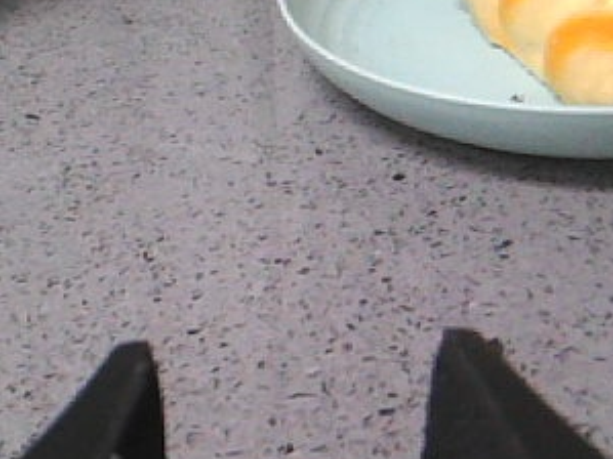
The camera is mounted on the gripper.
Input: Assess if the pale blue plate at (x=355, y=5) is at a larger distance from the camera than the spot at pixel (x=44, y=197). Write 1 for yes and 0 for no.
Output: 1
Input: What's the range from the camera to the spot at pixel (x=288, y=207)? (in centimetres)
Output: 26.1 centimetres
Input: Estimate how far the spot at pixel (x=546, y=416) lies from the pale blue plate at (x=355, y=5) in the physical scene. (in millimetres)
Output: 265 millimetres
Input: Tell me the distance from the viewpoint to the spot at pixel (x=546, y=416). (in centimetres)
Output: 9.4 centimetres
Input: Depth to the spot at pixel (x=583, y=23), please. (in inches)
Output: 10.3 inches
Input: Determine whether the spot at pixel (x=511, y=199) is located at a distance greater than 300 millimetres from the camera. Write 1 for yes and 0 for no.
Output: 0
